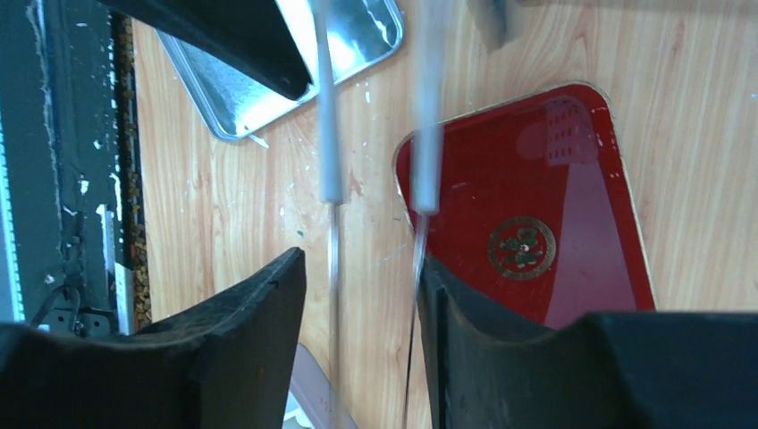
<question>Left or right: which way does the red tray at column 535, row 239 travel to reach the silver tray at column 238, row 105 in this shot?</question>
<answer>Left</answer>
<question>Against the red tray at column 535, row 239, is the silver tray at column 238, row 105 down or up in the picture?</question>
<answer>Up</answer>
